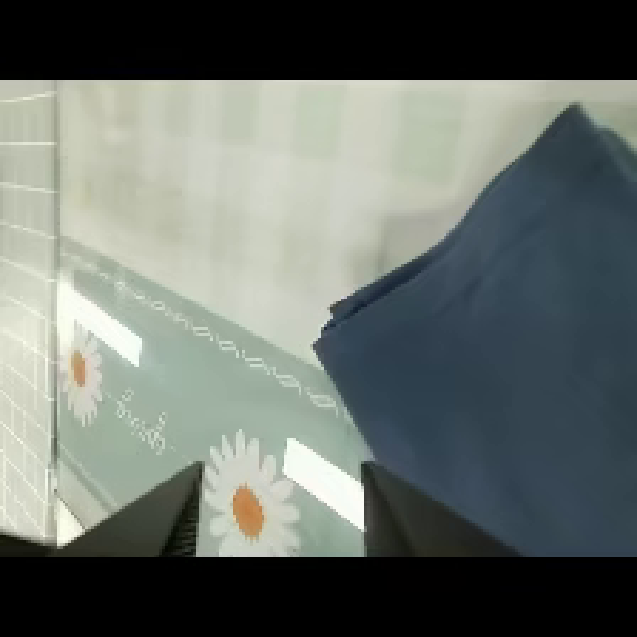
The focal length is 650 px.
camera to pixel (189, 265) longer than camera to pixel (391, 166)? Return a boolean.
true
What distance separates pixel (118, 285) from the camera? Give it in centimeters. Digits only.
62.9
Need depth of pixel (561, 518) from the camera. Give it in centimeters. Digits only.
28.8
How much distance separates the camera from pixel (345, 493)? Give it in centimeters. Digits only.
40.4
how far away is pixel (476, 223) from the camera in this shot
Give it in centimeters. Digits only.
30.0
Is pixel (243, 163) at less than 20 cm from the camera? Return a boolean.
false
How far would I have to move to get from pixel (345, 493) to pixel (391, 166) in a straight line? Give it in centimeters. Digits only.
19.6
